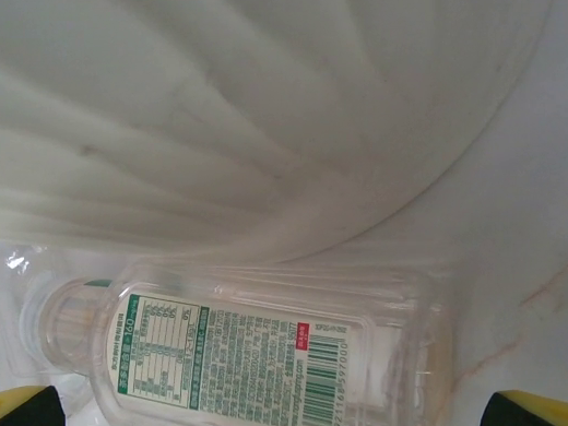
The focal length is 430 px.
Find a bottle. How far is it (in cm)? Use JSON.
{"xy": [295, 379], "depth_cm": 9.6}
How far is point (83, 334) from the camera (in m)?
0.165
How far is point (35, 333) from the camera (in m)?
0.169
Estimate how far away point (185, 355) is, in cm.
11.3
